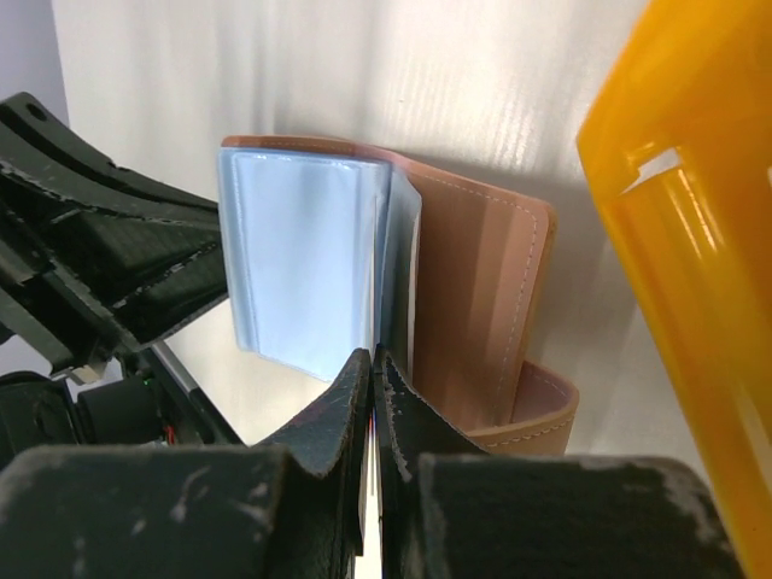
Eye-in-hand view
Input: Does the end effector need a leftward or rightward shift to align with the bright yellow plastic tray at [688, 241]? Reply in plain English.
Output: The lateral correction needed for the bright yellow plastic tray at [688, 241] is to the right.
